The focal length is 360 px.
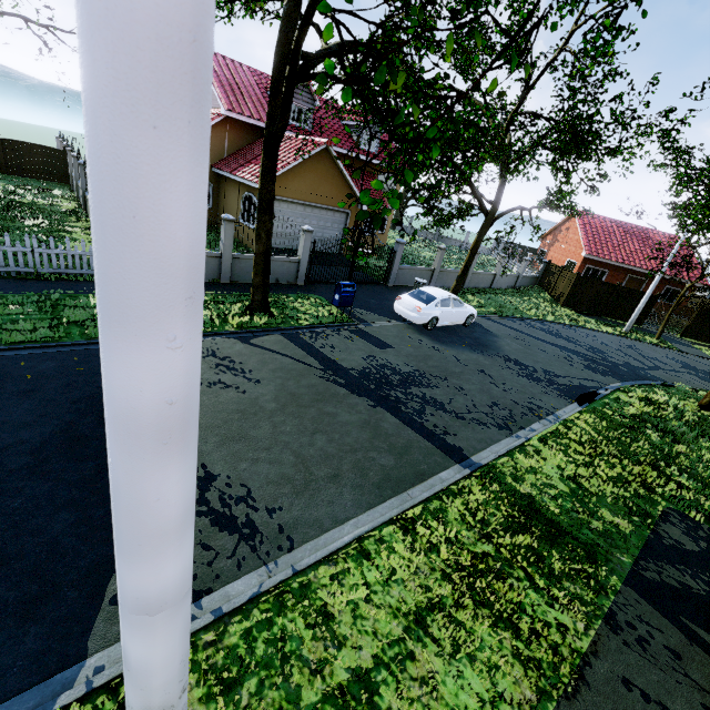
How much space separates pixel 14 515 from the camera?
4.54 m

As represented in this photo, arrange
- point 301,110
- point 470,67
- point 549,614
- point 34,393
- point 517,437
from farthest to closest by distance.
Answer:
point 301,110, point 470,67, point 517,437, point 34,393, point 549,614

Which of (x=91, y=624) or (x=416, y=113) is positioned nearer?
(x=416, y=113)

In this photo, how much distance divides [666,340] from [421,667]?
97.2ft

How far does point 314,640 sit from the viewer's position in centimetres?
405

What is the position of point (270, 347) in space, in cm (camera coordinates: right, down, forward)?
(-244, -21, 1022)

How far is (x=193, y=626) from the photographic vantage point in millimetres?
3914

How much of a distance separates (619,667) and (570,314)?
2447 centimetres

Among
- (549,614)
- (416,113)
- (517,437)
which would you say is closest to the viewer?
(416,113)

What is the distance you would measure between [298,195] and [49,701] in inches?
759

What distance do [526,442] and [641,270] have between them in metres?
29.7

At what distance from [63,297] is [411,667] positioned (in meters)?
11.6

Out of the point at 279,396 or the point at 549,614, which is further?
the point at 279,396

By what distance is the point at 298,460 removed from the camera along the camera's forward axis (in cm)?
653

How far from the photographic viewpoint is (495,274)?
86.7 ft

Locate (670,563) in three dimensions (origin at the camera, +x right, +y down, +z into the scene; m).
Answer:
(5.56, 3.67, 6.26)

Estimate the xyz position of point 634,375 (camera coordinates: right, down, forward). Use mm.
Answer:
(12550, 923, 15969)

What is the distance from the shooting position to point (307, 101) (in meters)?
22.4

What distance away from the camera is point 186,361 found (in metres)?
0.91

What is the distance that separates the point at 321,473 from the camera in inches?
252

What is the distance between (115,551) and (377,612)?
14.2 ft

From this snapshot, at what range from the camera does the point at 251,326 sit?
11188mm

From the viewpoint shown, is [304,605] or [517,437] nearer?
[304,605]
